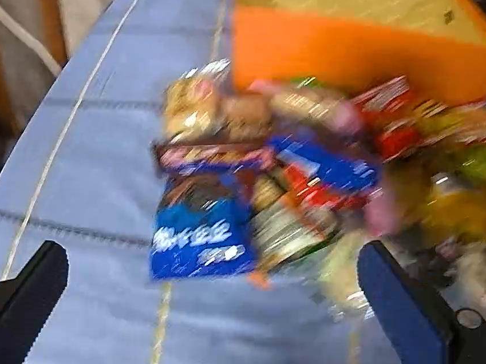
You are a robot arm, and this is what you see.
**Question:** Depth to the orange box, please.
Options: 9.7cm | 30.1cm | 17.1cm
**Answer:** 30.1cm

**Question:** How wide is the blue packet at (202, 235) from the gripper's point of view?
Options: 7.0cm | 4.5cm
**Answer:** 7.0cm

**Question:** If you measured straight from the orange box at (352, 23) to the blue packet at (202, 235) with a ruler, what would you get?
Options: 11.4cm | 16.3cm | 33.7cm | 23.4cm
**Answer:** 23.4cm

